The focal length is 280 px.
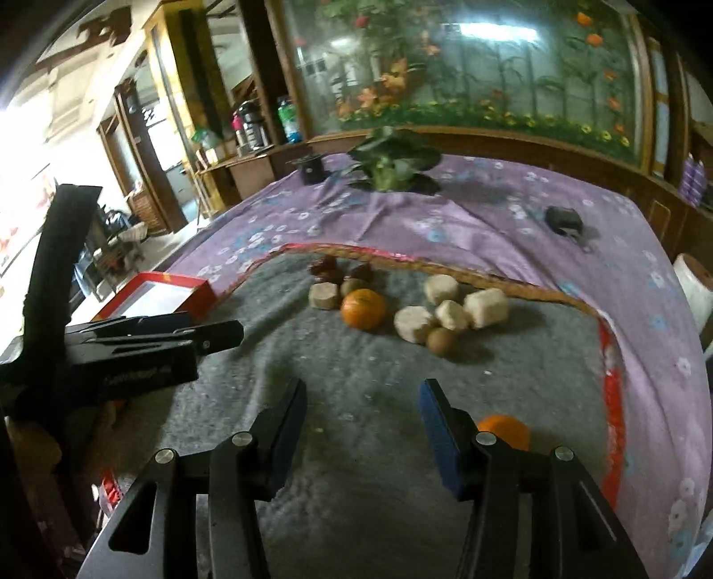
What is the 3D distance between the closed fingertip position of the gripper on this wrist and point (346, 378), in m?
0.072

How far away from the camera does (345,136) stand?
123.5 centimetres

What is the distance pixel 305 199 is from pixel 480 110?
1.050 m

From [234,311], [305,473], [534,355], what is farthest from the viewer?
[234,311]

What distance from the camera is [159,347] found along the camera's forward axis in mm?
102

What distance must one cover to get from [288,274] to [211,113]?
7.516ft

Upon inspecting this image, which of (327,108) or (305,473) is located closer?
(305,473)

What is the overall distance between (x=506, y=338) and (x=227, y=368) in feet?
0.774

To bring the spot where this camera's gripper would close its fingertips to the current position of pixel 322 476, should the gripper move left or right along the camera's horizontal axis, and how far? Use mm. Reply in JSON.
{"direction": "left", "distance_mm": 24}

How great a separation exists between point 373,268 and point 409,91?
1.288 m

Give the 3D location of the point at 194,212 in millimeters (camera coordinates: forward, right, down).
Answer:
(3327, -2436, -1536)

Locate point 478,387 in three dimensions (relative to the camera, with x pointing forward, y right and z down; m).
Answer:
(0.173, 0.082, 0.049)

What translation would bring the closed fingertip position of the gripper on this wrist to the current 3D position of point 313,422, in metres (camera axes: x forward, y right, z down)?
(0.049, -0.033, 0.036)

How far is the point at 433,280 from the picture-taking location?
234 mm

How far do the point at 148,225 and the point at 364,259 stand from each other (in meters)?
4.521

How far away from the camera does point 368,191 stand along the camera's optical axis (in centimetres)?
46.1

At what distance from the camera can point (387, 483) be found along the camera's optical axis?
5.54 inches

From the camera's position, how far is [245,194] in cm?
166.7

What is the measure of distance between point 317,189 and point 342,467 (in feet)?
1.726

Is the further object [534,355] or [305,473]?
[534,355]

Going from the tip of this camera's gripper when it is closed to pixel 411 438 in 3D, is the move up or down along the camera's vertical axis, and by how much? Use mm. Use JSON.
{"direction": "down", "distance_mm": 41}

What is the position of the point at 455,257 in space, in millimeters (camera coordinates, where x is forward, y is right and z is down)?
(271, 101, -62)

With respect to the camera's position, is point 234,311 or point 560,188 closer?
point 234,311

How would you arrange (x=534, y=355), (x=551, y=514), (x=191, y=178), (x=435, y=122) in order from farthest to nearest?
1. (x=191, y=178)
2. (x=435, y=122)
3. (x=534, y=355)
4. (x=551, y=514)

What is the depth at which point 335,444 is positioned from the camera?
0.164 m

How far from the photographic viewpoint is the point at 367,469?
0.149m

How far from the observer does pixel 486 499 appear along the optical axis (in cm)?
5.0
